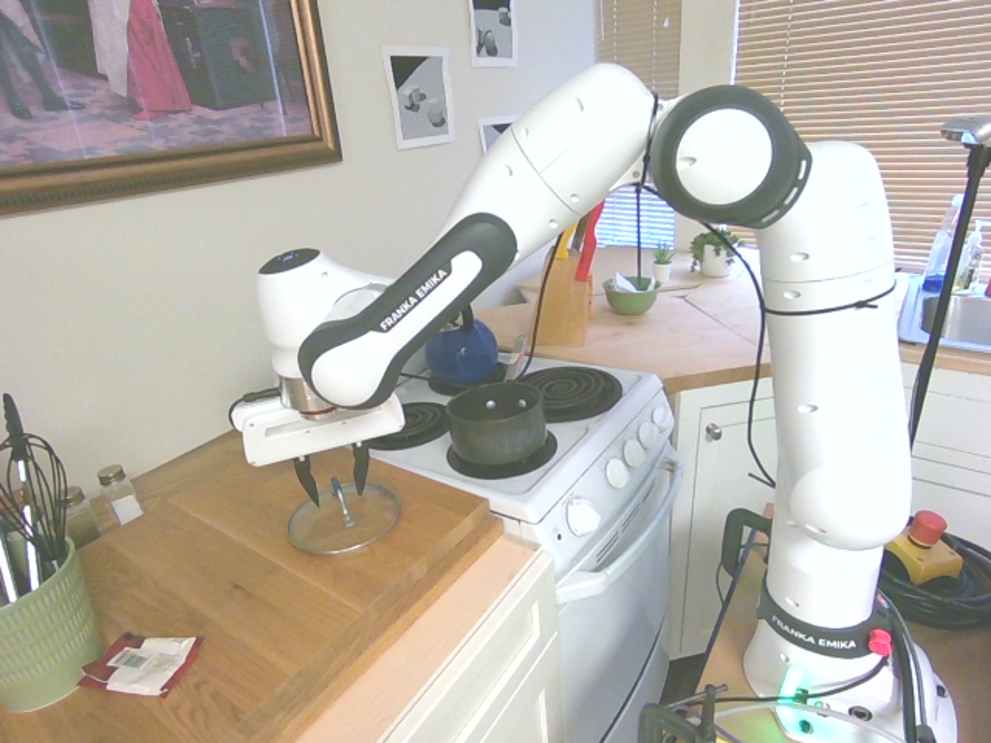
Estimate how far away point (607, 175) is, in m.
0.561
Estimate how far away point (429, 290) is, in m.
0.574
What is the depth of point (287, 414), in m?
0.754
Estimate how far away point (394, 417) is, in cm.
81.1
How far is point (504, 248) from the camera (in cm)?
56.3
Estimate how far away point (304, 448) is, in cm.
78.5
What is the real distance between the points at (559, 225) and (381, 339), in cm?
20.1
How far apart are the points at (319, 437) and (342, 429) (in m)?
0.030
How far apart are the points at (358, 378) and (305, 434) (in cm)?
21.4
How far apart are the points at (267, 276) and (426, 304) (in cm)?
20.1
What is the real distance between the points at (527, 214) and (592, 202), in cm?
6.4
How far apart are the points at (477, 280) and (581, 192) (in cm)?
12.3
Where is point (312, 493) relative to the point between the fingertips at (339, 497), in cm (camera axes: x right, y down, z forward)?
-2.9, -1.3, -3.3
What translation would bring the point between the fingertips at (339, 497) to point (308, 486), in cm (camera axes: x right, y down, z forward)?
-3.1, -2.2, -4.0
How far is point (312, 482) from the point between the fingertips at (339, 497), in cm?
5.7
